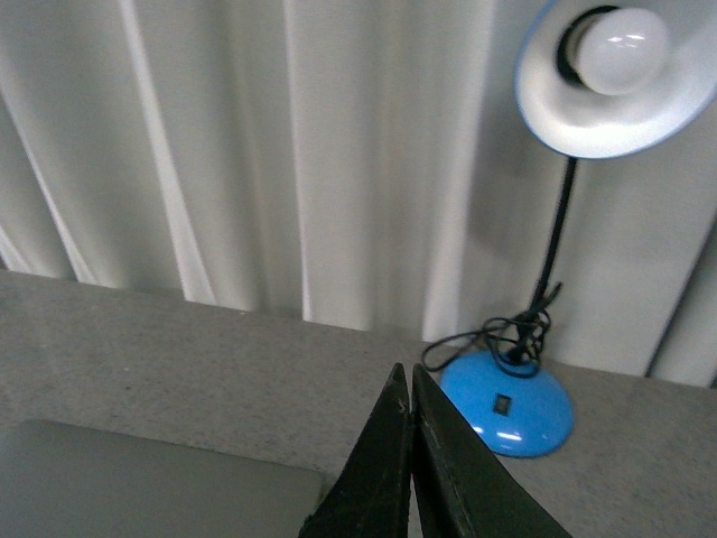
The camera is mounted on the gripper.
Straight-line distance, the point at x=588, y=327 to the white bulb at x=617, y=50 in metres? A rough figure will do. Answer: 0.33 m
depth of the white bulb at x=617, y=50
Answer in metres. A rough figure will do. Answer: 0.26 m
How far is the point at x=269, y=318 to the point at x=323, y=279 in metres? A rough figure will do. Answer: 0.10 m
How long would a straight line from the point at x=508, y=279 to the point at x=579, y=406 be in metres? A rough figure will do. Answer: 0.16 m
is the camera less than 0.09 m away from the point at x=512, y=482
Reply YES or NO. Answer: YES
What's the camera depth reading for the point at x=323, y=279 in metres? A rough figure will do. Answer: 0.55 m
